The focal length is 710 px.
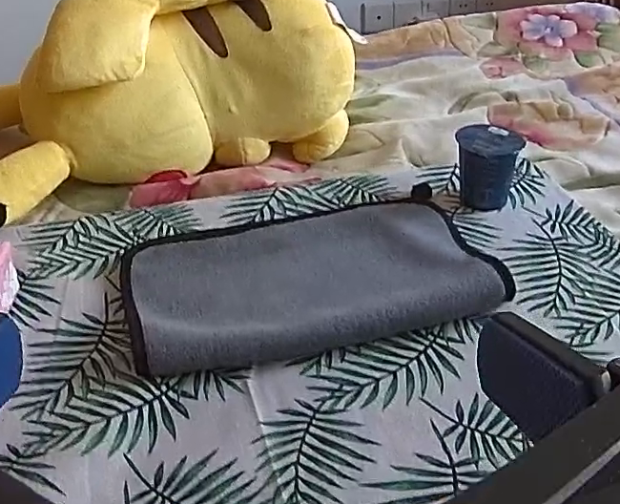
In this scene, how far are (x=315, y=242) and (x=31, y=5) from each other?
1.25 meters

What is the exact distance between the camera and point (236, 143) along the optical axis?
29.39 inches

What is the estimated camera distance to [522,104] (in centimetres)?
86.6

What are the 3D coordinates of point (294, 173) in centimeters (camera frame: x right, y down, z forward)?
(-1.6, -8.3, 74.7)

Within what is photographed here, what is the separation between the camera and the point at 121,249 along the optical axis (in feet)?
1.96

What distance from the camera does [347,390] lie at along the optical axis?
45.6 cm

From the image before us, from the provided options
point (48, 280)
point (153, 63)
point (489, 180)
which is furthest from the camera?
point (153, 63)

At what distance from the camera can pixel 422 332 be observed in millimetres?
500

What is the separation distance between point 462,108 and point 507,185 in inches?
10.59

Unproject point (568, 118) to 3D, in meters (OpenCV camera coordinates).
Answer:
(0.324, -0.157, 0.834)

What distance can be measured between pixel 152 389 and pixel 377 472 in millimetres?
155

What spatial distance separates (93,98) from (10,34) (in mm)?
1062

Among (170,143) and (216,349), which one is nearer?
(216,349)

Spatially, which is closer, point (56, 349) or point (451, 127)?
point (56, 349)

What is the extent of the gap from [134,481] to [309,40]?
49.2cm

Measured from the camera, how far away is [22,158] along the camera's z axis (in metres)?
0.64

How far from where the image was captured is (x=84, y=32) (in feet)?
2.09

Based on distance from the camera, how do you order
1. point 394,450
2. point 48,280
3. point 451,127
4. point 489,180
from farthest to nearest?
point 451,127 → point 489,180 → point 48,280 → point 394,450

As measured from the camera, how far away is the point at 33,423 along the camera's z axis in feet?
1.40

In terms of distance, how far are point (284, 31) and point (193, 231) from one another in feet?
0.81

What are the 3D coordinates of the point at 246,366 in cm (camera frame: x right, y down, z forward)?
(-4.2, 7.7, 47.4)

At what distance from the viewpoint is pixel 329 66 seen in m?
0.73

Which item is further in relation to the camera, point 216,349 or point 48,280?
point 48,280
